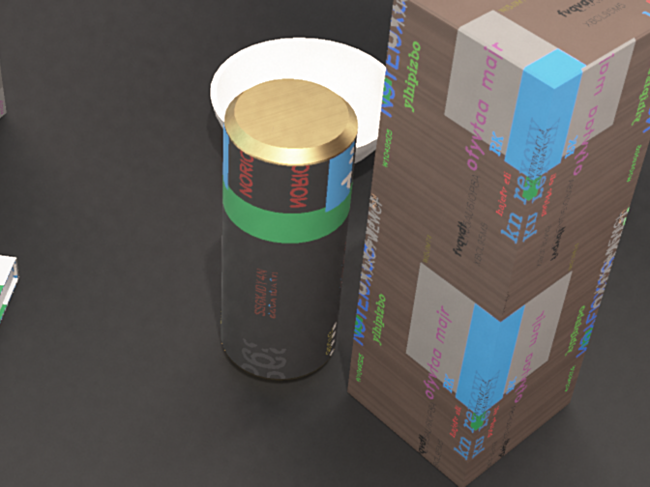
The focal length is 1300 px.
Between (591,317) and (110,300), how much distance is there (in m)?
0.224

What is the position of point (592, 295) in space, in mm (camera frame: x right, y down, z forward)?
(109, 21, 527)

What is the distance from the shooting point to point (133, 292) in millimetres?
617

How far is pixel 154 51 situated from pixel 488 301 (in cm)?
35.4

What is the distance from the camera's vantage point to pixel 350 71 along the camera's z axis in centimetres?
71.8

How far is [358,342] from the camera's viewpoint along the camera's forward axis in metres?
0.554

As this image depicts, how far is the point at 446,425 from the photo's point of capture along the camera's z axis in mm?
532

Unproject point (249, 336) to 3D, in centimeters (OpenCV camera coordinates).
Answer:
(-3.3, 4.1, 56.3)

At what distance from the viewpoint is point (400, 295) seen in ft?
1.686

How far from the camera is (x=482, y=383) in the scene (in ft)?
1.640

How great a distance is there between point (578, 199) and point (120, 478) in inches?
8.76

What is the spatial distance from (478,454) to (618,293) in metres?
0.144

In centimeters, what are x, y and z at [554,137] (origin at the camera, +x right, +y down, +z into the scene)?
(7.5, -3.4, 42.1)

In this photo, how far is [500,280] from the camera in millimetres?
463

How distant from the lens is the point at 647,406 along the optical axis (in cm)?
58.6

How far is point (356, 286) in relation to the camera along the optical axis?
629 millimetres
